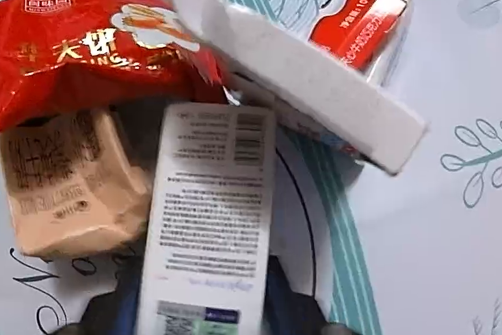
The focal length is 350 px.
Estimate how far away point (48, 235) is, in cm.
10.8
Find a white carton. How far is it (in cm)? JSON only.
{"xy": [201, 293], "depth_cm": 9.5}
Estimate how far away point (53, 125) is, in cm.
11.8
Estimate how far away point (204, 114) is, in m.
0.11
